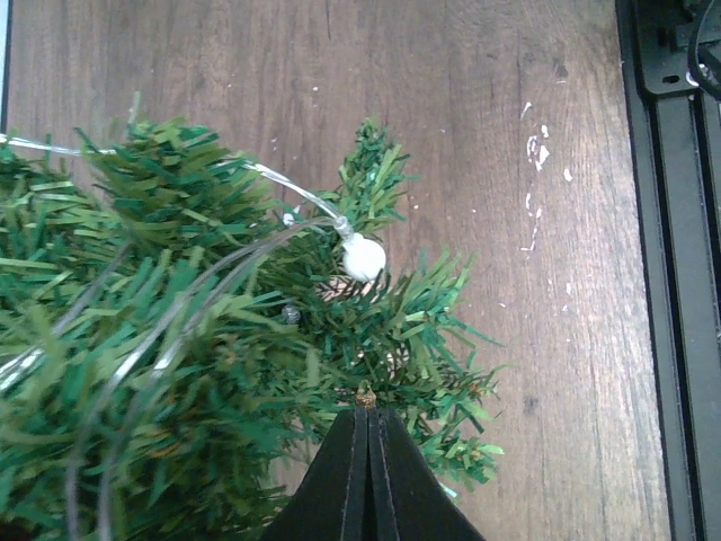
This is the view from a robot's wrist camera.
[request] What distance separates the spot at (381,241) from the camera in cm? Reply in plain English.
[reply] Looks like 39.0 cm.
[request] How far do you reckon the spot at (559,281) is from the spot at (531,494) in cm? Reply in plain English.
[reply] Close to 16.6 cm.
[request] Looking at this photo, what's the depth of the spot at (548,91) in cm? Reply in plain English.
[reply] The spot at (548,91) sits about 36.5 cm away.
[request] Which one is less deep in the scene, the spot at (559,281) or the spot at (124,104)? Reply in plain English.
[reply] The spot at (559,281).
